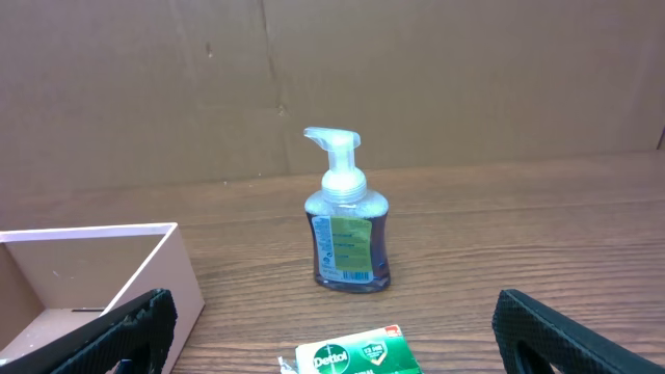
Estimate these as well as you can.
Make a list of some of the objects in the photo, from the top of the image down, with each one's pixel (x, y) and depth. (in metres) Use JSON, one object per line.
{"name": "soap dispenser bottle", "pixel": [346, 218], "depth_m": 0.313}
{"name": "white open box", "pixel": [54, 282], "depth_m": 0.350}
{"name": "green Dettol soap box", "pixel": [386, 350], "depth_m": 0.262}

